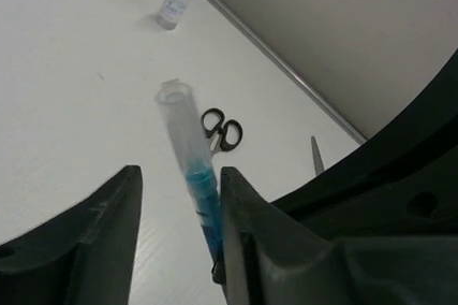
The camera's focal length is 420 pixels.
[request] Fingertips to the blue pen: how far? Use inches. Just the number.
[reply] 0.7
